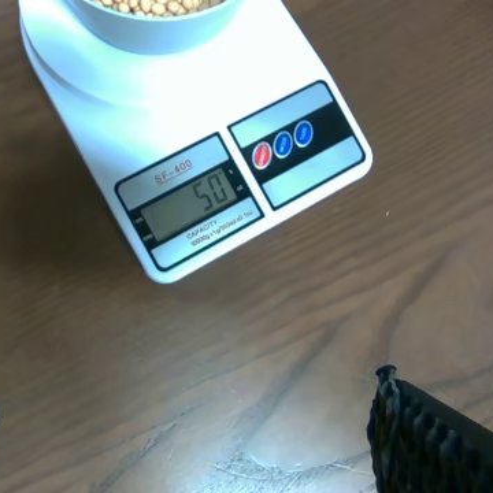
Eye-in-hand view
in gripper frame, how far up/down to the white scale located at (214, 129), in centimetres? Up 2.1 centimetres.
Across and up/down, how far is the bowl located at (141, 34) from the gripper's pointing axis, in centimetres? Left 2.0 centimetres, then up 7.0 centimetres.
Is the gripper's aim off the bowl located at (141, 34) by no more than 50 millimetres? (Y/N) N.
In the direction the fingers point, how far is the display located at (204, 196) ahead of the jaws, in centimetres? 16.5 centimetres.
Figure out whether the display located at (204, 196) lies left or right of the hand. Right.
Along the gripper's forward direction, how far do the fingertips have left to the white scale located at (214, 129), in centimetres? 18.5 centimetres.
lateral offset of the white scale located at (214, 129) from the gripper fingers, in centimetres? Right 1.7 centimetres.
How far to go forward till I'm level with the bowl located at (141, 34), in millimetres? 159 millimetres.
